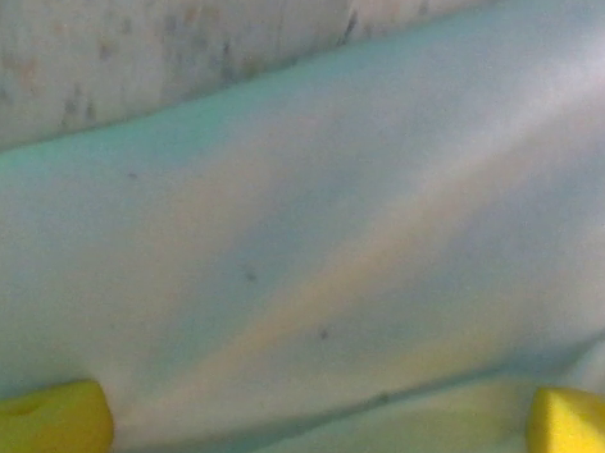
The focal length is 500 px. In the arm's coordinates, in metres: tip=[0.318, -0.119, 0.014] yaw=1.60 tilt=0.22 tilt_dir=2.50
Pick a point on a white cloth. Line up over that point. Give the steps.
White cloth: at (321, 273)
Spot straight below the gripper: (312, 400)
Offset right in the picture ≈ 0.001 m
Offset up in the picture ≈ 0.027 m
Picture right, in the arm's axes = (cos(yaw), sin(yaw)) = (cos(1.60), sin(1.60)) = (-0.029, 1.000)
Picture up, in the arm's axes = (-sin(yaw), cos(yaw)) = (-1.000, -0.029)
Move = offset right × picture right + offset up × picture up = 0.001 × (-0.029, 1.000) + 0.027 × (-1.000, -0.029) = (-0.027, 0.000) m
New position = tip + move = (0.318, -0.119) + (-0.027, 0.000) = (0.291, -0.119) m
Length of the move = √((-0.027)² + 0.000²) = 0.027 m
Lined up to begin with (within 0.02 m)? 0.027 ≥ 0.02, so no
